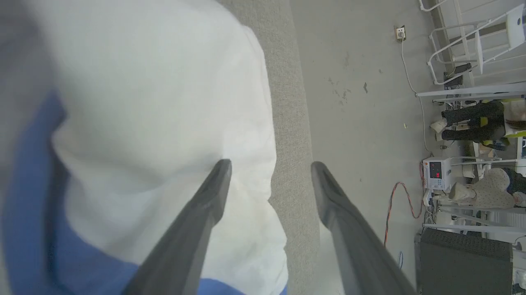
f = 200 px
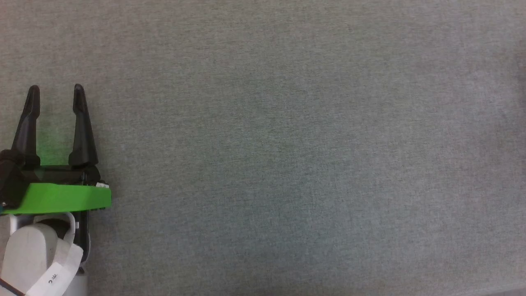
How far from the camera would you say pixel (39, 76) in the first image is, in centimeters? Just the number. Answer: 9.2
